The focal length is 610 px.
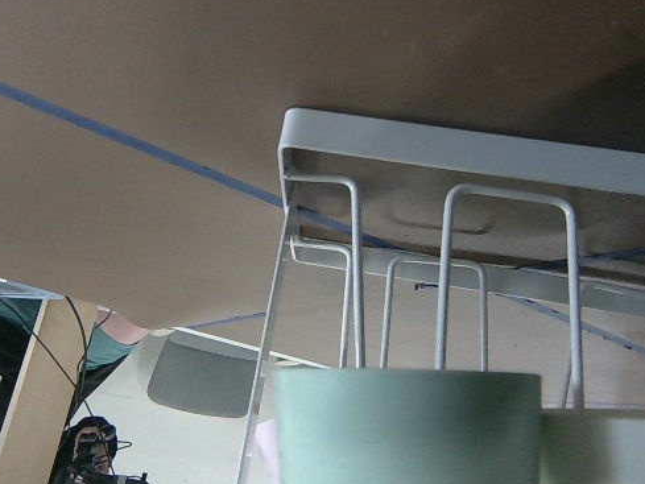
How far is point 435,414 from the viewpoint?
142 millimetres

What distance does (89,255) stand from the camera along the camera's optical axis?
1.425ft

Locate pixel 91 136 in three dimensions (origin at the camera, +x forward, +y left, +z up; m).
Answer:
(0.248, 0.095, 0.044)

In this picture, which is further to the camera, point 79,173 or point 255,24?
point 79,173

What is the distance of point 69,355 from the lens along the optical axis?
3.773 feet

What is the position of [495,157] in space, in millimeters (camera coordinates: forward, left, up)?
(194, -54, 27)

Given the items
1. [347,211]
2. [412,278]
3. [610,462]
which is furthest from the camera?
[412,278]

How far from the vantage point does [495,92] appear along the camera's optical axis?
0.587 ft

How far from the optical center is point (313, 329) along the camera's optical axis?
0.55 meters

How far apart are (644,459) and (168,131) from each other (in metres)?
0.19

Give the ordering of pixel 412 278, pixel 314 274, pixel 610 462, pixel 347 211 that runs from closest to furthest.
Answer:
1. pixel 610 462
2. pixel 347 211
3. pixel 412 278
4. pixel 314 274

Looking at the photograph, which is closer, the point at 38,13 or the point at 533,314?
the point at 38,13

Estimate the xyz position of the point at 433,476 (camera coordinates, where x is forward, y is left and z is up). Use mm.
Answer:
(140, -25, -52)

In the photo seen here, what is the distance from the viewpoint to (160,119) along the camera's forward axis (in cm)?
22.6

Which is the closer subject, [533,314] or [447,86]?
[447,86]

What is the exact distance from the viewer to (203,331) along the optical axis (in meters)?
0.67

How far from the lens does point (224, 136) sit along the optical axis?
0.756 feet

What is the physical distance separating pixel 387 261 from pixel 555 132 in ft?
0.45

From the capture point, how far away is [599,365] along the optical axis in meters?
0.50

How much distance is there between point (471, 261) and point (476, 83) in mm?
139

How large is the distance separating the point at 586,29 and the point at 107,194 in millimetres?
238

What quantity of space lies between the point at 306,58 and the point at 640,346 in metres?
0.35

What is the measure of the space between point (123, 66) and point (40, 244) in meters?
0.28
